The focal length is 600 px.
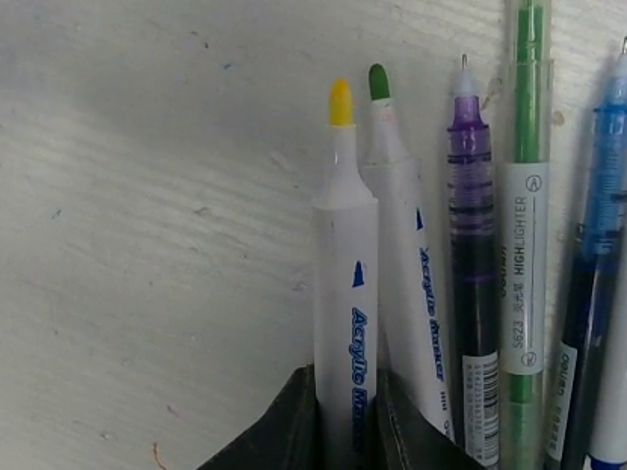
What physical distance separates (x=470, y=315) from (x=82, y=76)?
0.347 ft

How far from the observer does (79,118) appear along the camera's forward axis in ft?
0.484

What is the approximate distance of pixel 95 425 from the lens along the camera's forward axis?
0.167 m

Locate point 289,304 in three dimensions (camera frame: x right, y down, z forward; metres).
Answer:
(-0.006, 0.017, 0.148)

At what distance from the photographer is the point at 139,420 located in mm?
164

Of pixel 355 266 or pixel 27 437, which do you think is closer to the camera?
pixel 355 266

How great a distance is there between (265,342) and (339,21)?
0.078 metres

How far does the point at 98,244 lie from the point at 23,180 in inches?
0.94

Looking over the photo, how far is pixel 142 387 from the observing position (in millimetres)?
161

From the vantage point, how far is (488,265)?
0.431 ft

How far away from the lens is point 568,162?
0.421 ft

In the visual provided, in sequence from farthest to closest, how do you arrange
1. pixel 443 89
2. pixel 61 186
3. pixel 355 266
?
pixel 61 186
pixel 443 89
pixel 355 266

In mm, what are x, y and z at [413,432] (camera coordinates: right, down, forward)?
(17, 33, 97)

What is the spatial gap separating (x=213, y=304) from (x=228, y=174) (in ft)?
0.109

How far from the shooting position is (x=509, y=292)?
0.132 metres

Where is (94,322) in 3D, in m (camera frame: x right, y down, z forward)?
(-0.058, 0.023, 0.159)

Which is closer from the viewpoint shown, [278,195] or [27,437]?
[278,195]

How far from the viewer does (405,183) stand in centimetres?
13.0

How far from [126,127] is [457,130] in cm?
7.7

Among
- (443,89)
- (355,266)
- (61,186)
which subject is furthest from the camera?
(61,186)

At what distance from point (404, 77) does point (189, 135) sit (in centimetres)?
5.1

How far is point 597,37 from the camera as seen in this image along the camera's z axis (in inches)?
4.86
